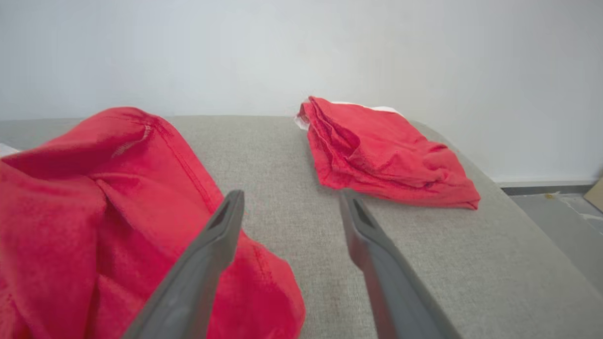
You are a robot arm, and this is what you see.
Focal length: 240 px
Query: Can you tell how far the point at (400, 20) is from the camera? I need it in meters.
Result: 0.467 m.
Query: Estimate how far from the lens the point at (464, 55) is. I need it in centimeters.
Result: 51.1 cm.
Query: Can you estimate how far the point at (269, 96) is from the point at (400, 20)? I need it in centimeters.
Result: 28.8 cm.
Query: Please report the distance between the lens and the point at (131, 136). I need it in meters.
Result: 0.238 m.
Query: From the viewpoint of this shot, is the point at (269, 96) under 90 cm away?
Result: Yes.
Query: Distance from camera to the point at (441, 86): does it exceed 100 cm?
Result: No.
